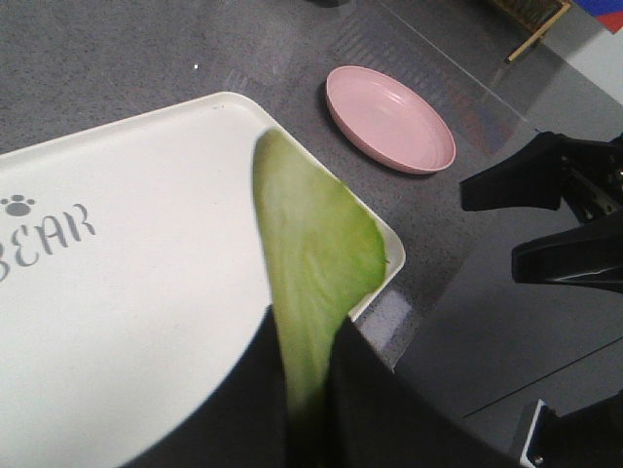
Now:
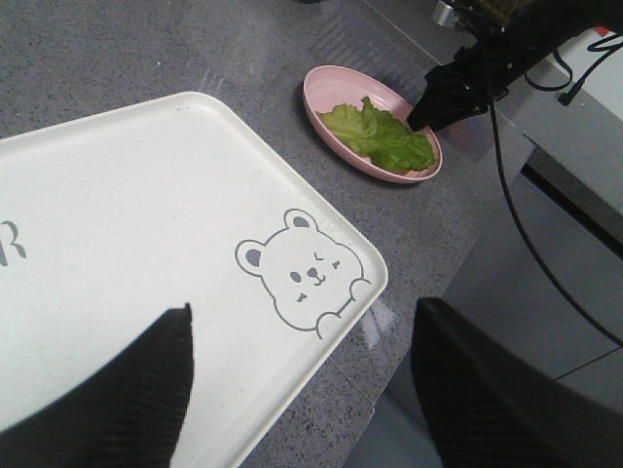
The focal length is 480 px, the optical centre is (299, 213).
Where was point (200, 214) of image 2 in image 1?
[237, 200]
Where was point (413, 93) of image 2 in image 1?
[428, 90]
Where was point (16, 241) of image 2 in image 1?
[86, 220]
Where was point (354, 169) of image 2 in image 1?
[374, 161]
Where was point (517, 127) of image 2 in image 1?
[529, 122]
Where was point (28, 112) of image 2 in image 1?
[88, 111]
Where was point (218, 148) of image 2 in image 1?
[251, 142]
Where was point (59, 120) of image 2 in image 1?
[115, 118]
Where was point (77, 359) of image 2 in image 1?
[143, 317]
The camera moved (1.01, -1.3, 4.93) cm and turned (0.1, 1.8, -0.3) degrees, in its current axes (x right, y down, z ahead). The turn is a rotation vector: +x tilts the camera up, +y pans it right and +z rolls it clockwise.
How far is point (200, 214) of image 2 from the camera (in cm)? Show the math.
Same point in image 1: (237, 200)
Lens distortion: small
With the camera's turn undone = (237, 200) rotated by (-0.1, -1.8, 0.3) degrees = (222, 200)
Disparity in x = 222 - 200 = 22 px
Pixels from centre = 222 - 299 = -77 px
Depth = (focal length * move right - pixels from centre * move ahead) / disparity = (480 * 1.01 - (-77) * 4.93) / 22 = (484.8 - (-379.61)) / 22 = 864.41 / 22 = 39.3 cm
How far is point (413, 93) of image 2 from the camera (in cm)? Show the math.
Same point in image 1: (428, 90)
Lens distortion: small
With the camera's turn undone = (428, 90) rotated by (-0.1, -1.8, 0.3) degrees = (413, 92)
Disparity in y = 92 - 93 = -1 px, too small to triangulate
Estimated depth: about 75.8 cm
